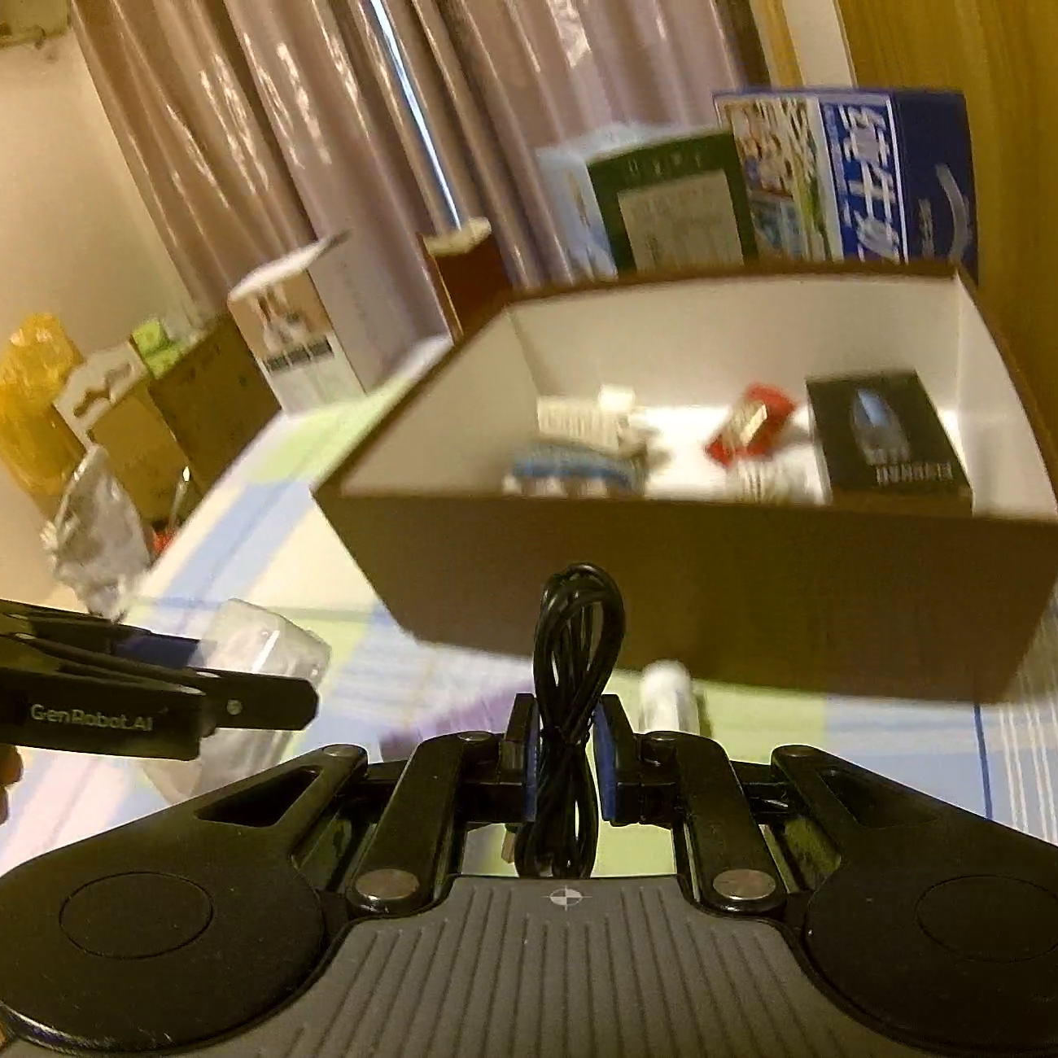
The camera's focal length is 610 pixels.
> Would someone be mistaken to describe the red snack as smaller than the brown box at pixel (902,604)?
no
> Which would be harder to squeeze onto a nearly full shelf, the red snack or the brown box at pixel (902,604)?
the brown box
